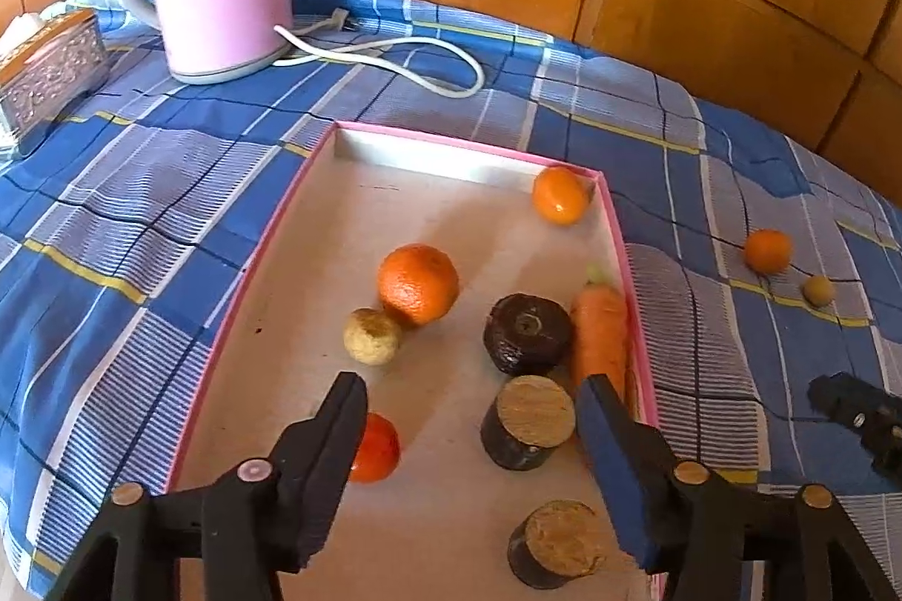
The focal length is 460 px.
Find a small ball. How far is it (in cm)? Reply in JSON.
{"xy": [371, 336], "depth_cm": 19.2}
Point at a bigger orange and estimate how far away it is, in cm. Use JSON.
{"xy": [418, 284], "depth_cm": 20.5}
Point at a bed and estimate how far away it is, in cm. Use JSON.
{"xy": [103, 205], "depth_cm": 25.2}
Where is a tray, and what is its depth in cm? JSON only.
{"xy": [615, 256], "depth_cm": 25.1}
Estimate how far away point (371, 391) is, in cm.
19.9
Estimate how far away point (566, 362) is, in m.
0.220
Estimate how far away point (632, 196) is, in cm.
34.5
